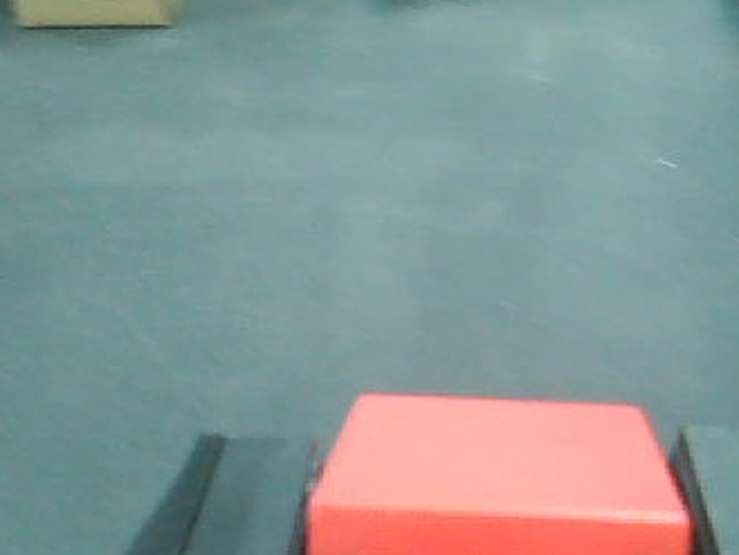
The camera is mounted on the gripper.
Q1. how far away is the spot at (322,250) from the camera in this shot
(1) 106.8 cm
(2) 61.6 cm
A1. 2

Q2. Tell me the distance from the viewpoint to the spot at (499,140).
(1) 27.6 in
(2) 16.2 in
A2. 1

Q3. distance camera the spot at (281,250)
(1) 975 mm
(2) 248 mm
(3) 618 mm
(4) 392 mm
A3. 3

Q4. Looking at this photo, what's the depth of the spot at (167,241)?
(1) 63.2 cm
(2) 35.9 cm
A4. 1

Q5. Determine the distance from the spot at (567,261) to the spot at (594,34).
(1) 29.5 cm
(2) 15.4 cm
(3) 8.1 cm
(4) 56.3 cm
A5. 1

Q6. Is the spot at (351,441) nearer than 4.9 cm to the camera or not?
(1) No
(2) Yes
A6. 1

